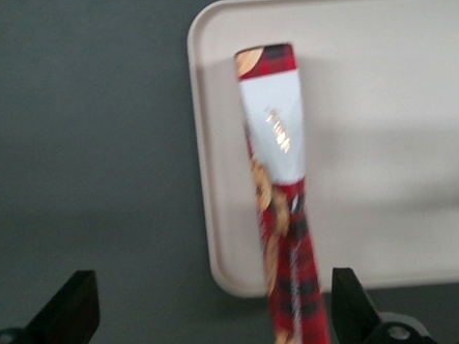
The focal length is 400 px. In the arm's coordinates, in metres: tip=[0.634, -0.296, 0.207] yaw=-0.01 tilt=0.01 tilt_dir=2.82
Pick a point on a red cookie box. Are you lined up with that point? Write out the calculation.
Red cookie box: at (282, 203)
Spot straight below the gripper: (228, 164)
Gap right in the picture ≈ 0.039 m
Gap up in the picture ≈ -0.009 m
Picture right, in the arm's axes = (cos(yaw), sin(yaw)) = (cos(-0.01), sin(-0.01)) = (1.000, -0.010)
Picture up, in the arm's axes = (-sin(yaw), cos(yaw)) = (0.010, 1.000)
Move = gap right × picture right + gap up × picture up = 0.039 × (1.000, -0.010) + (-0.009) × (0.010, 1.000) = (0.039, -0.009) m
Target = tip + move = (0.634, -0.296) + (0.039, -0.009) = (0.673, -0.305) m
Length of the move = √(0.039² + (-0.009)²) = 0.040 m
Lined up (within 0.02 m)? 0.040 ≥ 0.02, so no
